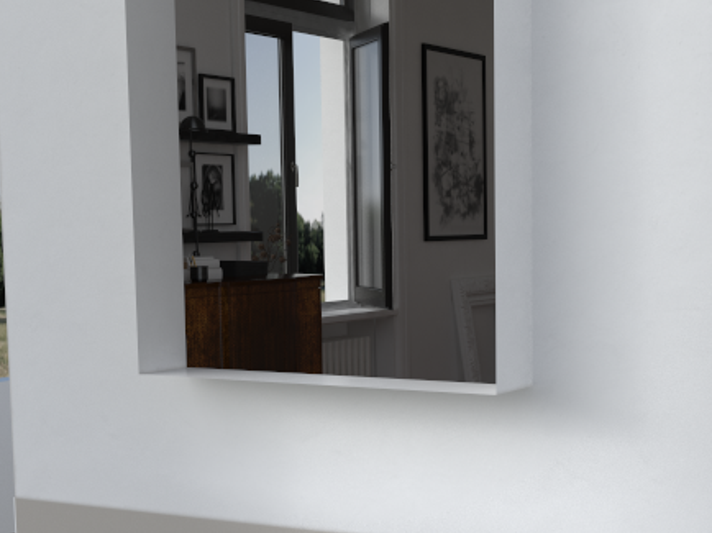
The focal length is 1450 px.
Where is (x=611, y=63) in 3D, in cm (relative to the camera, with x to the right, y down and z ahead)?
(91, -73, 521)

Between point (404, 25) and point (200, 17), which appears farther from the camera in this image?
point (404, 25)

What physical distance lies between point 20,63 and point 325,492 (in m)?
2.37

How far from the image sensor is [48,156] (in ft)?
21.9

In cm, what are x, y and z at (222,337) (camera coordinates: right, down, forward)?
(-63, 34, 710)

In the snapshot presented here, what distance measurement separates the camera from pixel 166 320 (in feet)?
20.3

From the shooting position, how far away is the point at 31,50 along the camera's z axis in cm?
668

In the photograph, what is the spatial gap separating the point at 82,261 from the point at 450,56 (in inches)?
171

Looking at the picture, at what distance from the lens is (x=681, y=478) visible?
511cm

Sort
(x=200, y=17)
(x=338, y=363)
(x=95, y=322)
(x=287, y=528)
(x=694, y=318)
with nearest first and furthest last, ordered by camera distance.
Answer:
1. (x=694, y=318)
2. (x=287, y=528)
3. (x=95, y=322)
4. (x=200, y=17)
5. (x=338, y=363)

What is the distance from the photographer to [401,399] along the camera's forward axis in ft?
18.8

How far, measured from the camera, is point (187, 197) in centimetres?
787

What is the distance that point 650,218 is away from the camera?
5.14 m

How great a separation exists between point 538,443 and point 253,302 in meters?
2.21

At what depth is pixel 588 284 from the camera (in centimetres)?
528

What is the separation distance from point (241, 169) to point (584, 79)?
3326mm

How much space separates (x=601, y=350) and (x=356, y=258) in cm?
453

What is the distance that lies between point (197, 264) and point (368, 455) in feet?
5.90

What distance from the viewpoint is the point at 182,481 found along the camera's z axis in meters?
6.34

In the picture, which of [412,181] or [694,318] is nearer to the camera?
[694,318]

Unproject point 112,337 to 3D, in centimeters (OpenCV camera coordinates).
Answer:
(-105, 31, 652)

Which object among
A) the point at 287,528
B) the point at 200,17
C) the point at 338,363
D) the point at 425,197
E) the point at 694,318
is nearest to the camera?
the point at 694,318

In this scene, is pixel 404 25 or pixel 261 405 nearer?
pixel 261 405
